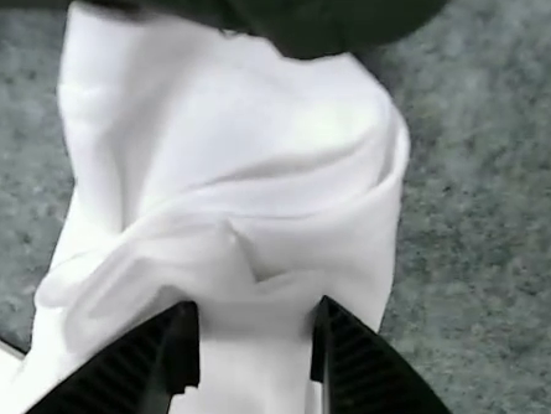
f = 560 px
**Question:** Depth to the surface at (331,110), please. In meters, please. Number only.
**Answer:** 0.106

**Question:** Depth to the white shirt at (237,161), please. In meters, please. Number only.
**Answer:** 0.109

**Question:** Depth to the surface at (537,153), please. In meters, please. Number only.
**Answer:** 0.110

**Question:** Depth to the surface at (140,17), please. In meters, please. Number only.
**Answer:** 0.095

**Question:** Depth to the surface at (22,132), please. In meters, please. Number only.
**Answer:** 0.108

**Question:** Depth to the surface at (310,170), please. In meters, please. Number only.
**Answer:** 0.110

